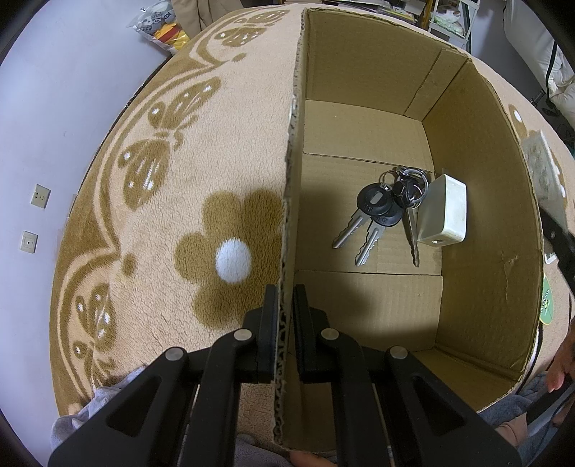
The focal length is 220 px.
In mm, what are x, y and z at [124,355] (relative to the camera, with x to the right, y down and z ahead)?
(-167, 126, 161)

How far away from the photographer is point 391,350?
0.217 feet

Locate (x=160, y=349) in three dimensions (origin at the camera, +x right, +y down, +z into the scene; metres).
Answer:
(-0.115, 0.106, 0.162)

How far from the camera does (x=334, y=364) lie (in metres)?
0.066

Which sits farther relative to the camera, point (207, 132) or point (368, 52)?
point (207, 132)

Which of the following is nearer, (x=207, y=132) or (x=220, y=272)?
(x=220, y=272)

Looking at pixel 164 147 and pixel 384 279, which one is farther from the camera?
pixel 164 147

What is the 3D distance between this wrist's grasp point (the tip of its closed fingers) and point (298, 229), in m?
0.058

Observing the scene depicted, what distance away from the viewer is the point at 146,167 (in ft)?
0.708

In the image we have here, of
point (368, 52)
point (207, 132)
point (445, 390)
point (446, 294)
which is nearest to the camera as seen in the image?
point (445, 390)

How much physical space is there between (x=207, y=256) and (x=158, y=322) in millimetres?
81

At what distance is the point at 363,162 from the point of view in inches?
7.07

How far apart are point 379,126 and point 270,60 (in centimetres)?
17.4

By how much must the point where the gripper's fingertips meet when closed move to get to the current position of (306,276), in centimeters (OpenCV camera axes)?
(1.7, -0.4, 3.5)

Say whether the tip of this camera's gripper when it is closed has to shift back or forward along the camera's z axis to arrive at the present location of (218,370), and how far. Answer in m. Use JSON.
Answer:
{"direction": "back", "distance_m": 0.072}

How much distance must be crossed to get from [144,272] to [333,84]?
25.2cm

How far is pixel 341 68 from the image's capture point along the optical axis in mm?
147

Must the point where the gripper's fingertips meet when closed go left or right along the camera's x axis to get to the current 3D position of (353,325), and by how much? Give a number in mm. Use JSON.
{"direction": "right", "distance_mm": 53}

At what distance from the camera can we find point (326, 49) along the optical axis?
0.128m

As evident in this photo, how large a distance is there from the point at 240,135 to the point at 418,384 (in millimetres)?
230

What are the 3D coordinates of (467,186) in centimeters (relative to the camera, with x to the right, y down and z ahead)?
(14.7, -3.9, 13.1)

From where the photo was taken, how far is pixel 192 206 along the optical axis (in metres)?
0.191

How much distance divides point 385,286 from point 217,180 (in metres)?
0.172

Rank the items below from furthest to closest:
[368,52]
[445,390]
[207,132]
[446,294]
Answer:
[207,132] → [446,294] → [368,52] → [445,390]

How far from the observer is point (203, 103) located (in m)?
0.224

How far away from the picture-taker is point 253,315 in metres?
0.091

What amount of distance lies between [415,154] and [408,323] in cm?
15.6
